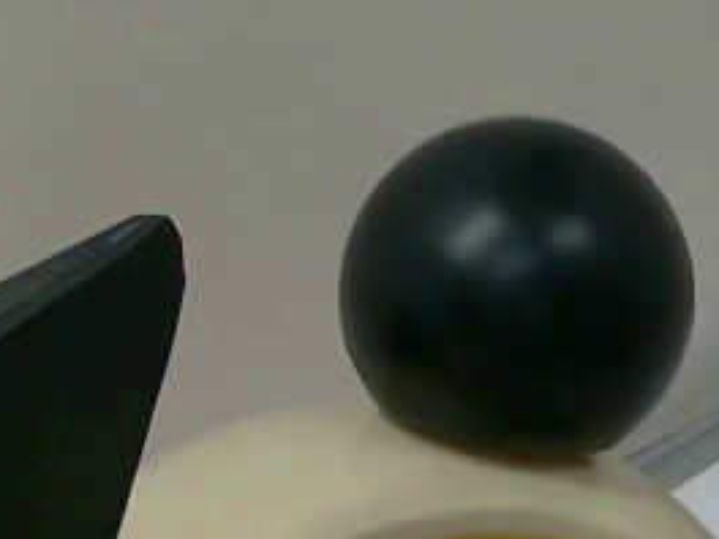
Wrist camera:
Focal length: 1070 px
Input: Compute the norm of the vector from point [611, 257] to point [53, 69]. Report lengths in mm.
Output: 304 mm
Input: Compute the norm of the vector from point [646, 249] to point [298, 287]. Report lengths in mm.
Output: 333 mm
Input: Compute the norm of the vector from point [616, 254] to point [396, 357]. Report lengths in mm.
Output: 47 mm
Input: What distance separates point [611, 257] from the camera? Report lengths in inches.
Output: 8.0 in
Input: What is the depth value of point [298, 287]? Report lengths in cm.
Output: 53.1 cm
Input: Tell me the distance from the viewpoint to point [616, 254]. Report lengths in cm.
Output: 20.5 cm
